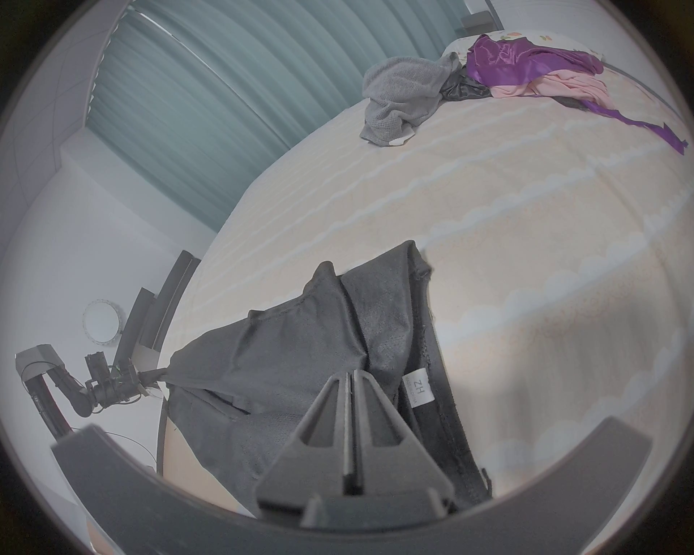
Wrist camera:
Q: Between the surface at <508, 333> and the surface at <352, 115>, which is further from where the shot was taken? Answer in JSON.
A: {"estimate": "surface at <352, 115>"}
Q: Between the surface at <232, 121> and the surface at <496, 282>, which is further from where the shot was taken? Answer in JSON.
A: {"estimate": "surface at <232, 121>"}
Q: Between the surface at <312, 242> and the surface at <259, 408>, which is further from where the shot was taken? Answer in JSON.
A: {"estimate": "surface at <312, 242>"}
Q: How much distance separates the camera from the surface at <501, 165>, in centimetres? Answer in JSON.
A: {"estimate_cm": 13.0}
